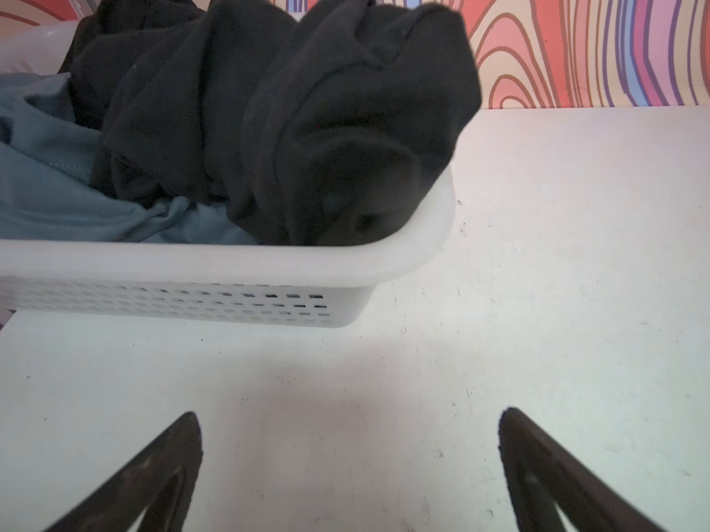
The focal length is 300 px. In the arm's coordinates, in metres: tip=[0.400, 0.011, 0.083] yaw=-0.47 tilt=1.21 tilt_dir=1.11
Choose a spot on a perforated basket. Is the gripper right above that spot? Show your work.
Perforated basket: at (203, 268)
Spot straight below the gripper: (346, 477)
Offset right in the picture ~ -0.042 m
Offset up in the picture ~ 0.037 m
Picture right, in the arm's axes = (cos(yaw), sin(yaw)) = (cos(-0.47), sin(-0.47)) = (0.892, -0.453)
Picture up, in the arm's axes = (-sin(yaw), cos(yaw)) = (0.453, 0.892)
Move = offset right * picture right + offset up * picture up = -0.042 * (0.892, -0.453) + 0.037 * (0.453, 0.892) = (-0.021, 0.052) m
Target = tip + move = (0.400, 0.011) + (-0.021, 0.052) = (0.379, 0.063) m
Length of the move = sqrt((-0.021)**2 + 0.052**2) = 0.056 m
Lined up (within 0.02 m)? 0.056 >= 0.02, so no
